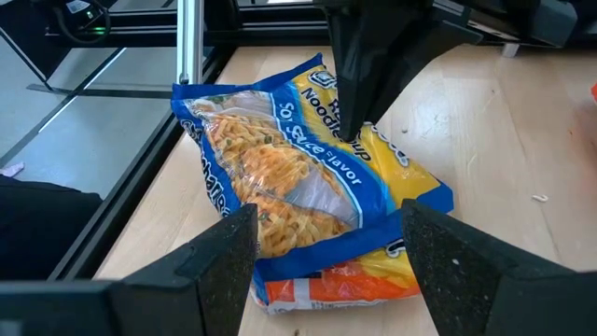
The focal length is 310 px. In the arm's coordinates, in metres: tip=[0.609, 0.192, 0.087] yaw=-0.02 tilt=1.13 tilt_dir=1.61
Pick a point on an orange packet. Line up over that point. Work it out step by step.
Orange packet: pixel (317, 289)
Spot straight below the gripper: (335, 276)
Gap right in the picture ≈ -0.009 m
Gap up in the picture ≈ -0.005 m
Picture right, in the arm's axes = (cos(yaw), sin(yaw)) = (cos(-0.02), sin(-0.02)) = (1.000, -0.020)
Picture up, in the arm's axes = (-sin(yaw), cos(yaw)) = (0.020, 1.000)
Move = gap right · picture right + gap up · picture up = -0.009 · (1.000, -0.020) + (-0.005) · (0.020, 1.000) = (-0.009, -0.005) m
Target = tip + move = (0.609, 0.192) + (-0.009, -0.005) = (0.600, 0.187) m
Distance to move = √((-0.009)² + (-0.005)²) = 0.010 m
Lined up to begin with (within 0.02 m)? 0.010 < 0.02, so yes
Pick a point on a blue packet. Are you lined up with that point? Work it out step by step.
Blue packet: pixel (279, 160)
Spot straight below the gripper: (335, 276)
Gap right in the picture ≈ -0.022 m
Gap up in the picture ≈ 0.042 m
Picture right, in the arm's axes = (cos(yaw), sin(yaw)) = (cos(-0.02), sin(-0.02)) = (1.000, -0.020)
Picture up, in the arm's axes = (-sin(yaw), cos(yaw)) = (0.020, 1.000)
Move = gap right · picture right + gap up · picture up = -0.022 · (1.000, -0.020) + 0.042 · (0.020, 1.000) = (-0.021, 0.042) m
Target = tip + move = (0.609, 0.192) + (-0.021, 0.042) = (0.588, 0.234) m
Distance to move = √((-0.021)² + 0.042²) = 0.047 m
Lined up (within 0.02 m)? 0.047 ≥ 0.02, so no
